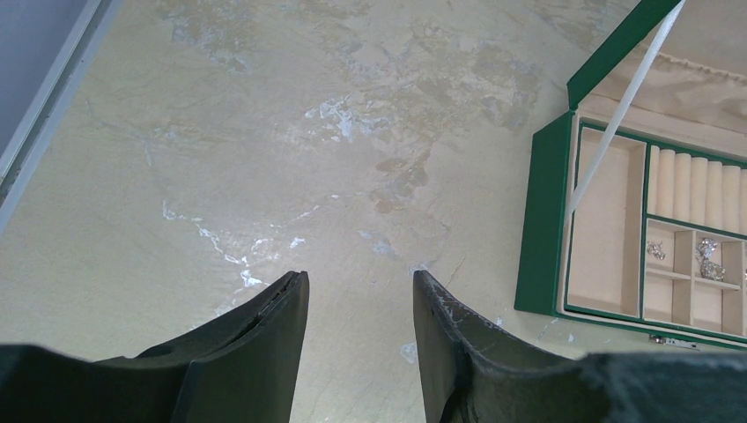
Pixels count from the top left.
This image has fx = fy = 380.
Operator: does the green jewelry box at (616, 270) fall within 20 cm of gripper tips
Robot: No
